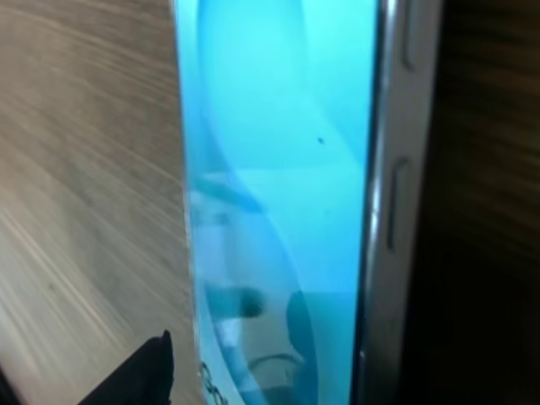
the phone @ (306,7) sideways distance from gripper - right 0.2 inches
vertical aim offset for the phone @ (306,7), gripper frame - up 2.7 inches
